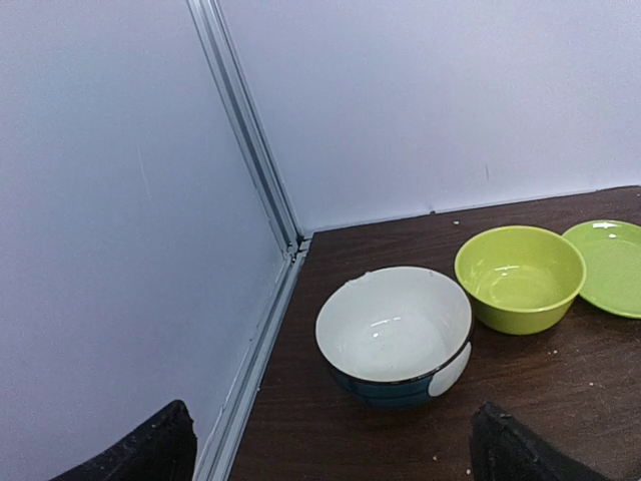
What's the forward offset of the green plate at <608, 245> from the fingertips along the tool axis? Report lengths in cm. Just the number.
20.0
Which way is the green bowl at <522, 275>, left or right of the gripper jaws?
right
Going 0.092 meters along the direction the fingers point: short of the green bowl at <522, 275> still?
Yes
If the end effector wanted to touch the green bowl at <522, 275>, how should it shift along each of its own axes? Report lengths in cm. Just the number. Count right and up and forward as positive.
+18.0, -5.1, +18.8
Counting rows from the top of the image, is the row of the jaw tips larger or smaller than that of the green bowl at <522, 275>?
Larger
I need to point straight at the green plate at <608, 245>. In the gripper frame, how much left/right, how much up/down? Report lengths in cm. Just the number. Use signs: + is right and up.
+30.3, -2.4
